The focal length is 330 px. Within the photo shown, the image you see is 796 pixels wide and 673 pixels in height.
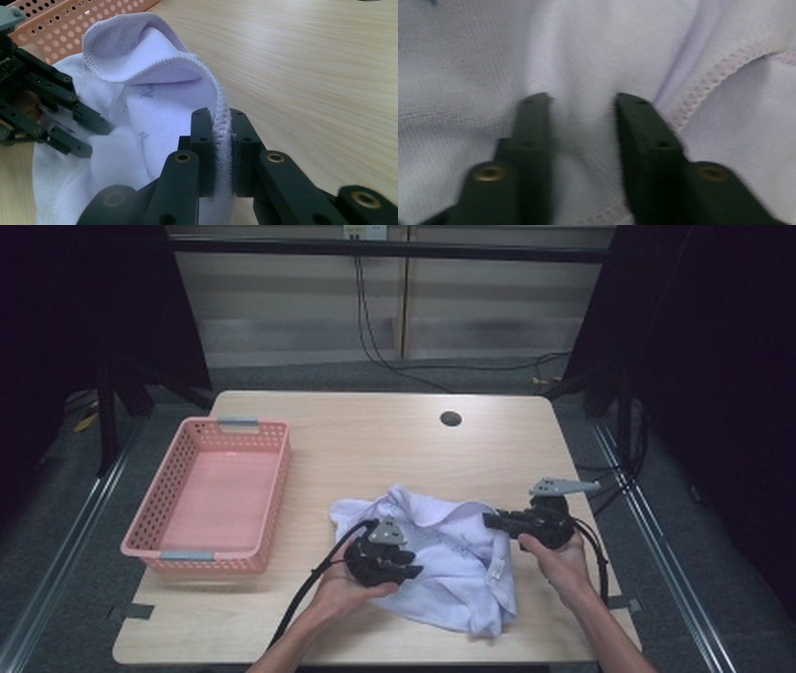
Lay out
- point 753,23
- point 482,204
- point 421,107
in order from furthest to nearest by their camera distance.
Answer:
point 753,23
point 421,107
point 482,204

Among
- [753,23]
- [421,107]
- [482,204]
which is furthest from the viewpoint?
[753,23]

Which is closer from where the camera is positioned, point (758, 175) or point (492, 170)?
point (492, 170)

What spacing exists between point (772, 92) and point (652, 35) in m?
0.051

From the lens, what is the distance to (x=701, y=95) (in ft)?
0.389

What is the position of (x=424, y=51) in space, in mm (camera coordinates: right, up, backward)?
(-54, 19, -96)

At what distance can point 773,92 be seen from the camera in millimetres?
138

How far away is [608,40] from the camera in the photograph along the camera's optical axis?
13.2 centimetres

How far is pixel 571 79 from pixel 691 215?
0.060 metres

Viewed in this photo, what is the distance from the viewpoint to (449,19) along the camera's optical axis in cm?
10.1

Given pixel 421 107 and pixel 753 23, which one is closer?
pixel 421 107

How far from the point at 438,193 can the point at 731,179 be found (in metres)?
0.076

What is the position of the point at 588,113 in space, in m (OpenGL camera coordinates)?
(-0.003, 0.000, -0.109)

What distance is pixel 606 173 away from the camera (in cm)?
10.6

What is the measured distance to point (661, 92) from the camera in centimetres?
13.6

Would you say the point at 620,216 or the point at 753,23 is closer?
the point at 620,216

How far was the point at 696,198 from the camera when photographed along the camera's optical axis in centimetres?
6.9

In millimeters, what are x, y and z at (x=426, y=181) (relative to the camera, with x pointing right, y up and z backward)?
(-49, -20, -90)

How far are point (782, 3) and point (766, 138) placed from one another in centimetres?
5.3

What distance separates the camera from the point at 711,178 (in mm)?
74

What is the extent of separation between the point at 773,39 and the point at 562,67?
0.078 m

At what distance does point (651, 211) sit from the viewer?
0.264 ft

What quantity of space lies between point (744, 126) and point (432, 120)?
0.366 feet
